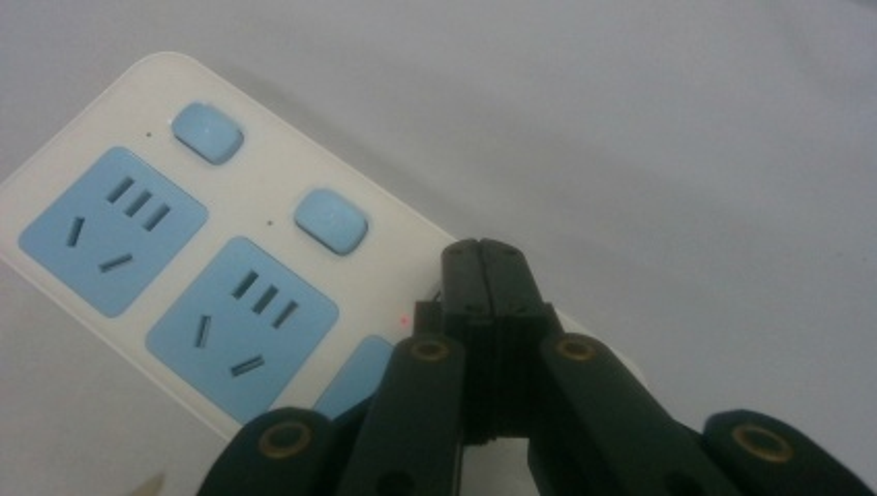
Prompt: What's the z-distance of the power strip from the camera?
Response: 4.3 inches

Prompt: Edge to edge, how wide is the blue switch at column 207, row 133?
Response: 0.4 inches

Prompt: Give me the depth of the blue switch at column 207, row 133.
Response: 4.6 inches

